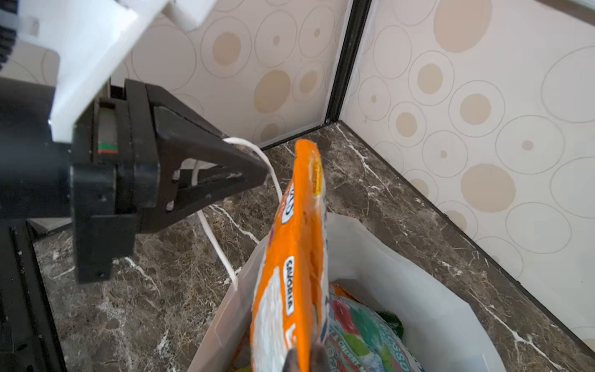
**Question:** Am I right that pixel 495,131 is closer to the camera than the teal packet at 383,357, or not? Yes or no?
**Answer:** No.

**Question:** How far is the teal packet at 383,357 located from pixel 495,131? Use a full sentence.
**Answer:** Measured point to point, the teal packet at 383,357 and pixel 495,131 are 49.8cm apart.

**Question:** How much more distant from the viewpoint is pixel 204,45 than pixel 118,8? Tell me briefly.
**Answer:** Along the viewing axis, pixel 204,45 lies beyond pixel 118,8 by 41.2cm.

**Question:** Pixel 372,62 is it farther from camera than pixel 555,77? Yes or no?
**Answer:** Yes.

